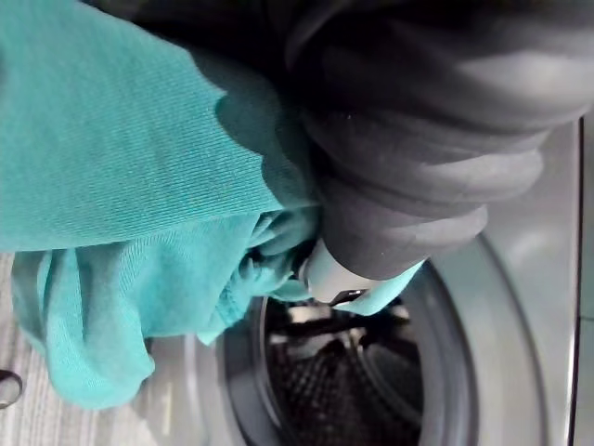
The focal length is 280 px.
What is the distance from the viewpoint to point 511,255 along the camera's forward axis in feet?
0.508

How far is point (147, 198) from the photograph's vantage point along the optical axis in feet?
0.216

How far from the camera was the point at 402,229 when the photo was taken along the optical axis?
2.68 inches

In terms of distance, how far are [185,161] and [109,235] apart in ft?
0.089

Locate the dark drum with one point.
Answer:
[343,395]

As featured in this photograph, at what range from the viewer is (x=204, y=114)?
0.064 m

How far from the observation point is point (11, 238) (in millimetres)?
66

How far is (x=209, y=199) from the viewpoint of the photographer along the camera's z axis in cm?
6.7

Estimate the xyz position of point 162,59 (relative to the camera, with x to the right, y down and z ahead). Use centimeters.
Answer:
(-3.1, -3.8, 6.1)

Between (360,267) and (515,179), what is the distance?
4.2 cm

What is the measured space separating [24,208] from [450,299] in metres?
0.205

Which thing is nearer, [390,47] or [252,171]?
[390,47]

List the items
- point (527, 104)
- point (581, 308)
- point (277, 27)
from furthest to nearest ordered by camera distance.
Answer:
point (581, 308) → point (277, 27) → point (527, 104)

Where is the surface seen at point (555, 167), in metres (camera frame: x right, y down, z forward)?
(0.129, -0.033, 0.142)

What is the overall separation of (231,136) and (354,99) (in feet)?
0.096

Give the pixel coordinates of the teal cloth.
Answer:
[121,185]

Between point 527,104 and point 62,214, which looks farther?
point 62,214

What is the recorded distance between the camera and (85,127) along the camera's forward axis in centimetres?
6.3

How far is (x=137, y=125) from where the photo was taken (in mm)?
63
